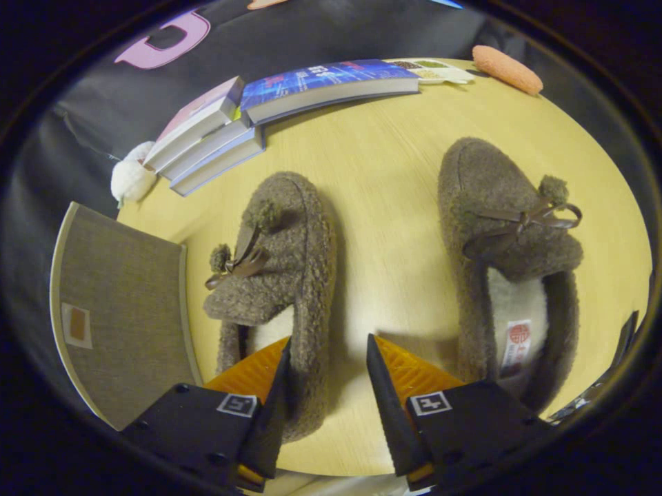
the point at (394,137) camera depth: 22.4 cm.
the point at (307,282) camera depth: 13.2 cm.
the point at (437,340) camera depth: 13.7 cm.
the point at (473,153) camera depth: 11.7 cm.
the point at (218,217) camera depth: 25.8 cm.
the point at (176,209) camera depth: 30.9 cm.
